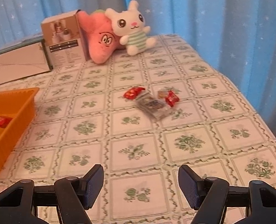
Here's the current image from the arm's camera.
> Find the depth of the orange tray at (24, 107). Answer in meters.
About 0.421 m from the camera.
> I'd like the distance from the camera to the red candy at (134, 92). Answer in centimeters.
Roughly 49.2 cm from the viewpoint.
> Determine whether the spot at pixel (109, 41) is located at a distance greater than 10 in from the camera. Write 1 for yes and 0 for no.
1
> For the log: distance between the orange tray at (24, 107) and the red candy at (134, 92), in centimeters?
Roughly 25.9 cm.
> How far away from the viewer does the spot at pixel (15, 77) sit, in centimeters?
69.4 cm.
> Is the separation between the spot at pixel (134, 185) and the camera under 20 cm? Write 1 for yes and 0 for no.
0
